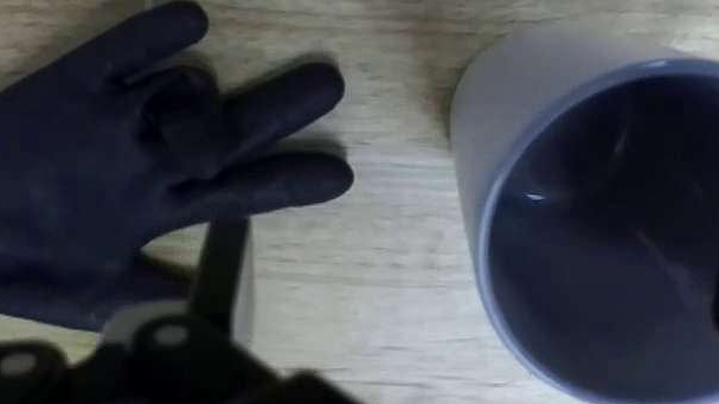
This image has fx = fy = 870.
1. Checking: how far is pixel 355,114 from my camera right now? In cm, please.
31.8 cm
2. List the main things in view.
A dark glove, a cup, a wood-grain surface and dark gripper parts.
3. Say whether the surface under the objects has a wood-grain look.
Yes, it does.
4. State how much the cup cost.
Can't tell from the photo.
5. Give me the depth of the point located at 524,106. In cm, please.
20.1 cm
